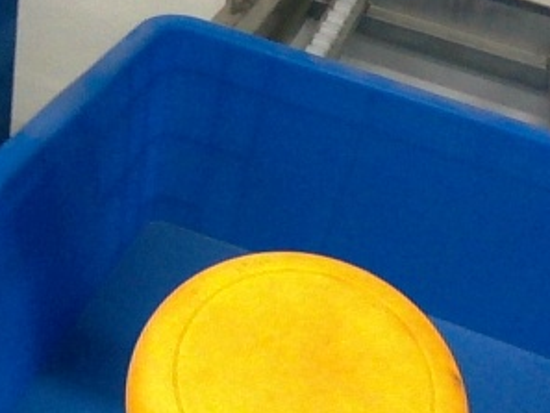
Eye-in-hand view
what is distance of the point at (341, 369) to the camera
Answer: approximately 7.7 centimetres
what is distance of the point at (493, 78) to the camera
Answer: approximately 105.1 centimetres
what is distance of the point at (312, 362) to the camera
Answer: approximately 7.7 centimetres
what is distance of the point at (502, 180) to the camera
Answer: approximately 44.8 centimetres
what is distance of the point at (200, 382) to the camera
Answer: approximately 7.3 centimetres
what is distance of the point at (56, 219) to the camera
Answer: approximately 37.3 centimetres
